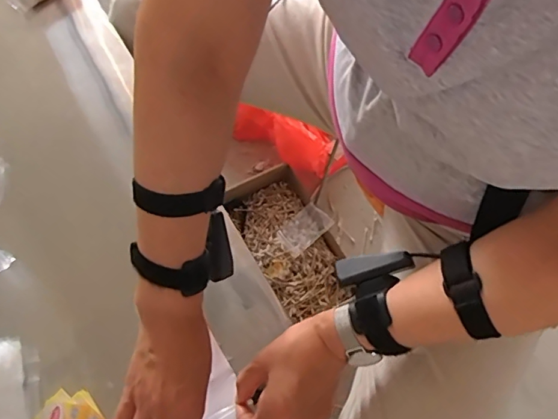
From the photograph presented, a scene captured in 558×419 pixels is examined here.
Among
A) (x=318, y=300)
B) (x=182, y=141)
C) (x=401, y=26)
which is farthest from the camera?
(x=318, y=300)

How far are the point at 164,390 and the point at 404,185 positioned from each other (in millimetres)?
281

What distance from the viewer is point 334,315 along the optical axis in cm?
43.6

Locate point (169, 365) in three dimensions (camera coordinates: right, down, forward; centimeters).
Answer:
(-9.7, 13.8, 41.4)

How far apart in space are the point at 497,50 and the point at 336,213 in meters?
0.841

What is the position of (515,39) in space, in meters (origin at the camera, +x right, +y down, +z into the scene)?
(0.105, -0.076, 0.218)

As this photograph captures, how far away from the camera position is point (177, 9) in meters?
0.290

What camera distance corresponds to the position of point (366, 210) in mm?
1061

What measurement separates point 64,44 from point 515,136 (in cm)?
64.2

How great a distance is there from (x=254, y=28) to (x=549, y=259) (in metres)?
0.254

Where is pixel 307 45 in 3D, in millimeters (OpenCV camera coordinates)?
(35, -202, 586)

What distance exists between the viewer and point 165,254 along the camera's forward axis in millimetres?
392

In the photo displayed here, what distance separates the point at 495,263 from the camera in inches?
14.13

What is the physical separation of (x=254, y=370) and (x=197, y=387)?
0.060 m

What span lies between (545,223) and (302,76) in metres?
0.347

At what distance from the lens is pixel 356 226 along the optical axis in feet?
3.462

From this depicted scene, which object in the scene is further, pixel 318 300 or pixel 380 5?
pixel 318 300

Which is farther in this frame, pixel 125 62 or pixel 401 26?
pixel 125 62

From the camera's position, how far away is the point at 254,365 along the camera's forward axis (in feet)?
1.498

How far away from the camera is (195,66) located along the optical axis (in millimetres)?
319

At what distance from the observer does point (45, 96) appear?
0.687m

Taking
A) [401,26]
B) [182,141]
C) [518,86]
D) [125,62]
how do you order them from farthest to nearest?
[125,62] → [182,141] → [401,26] → [518,86]

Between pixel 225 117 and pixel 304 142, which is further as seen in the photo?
pixel 304 142
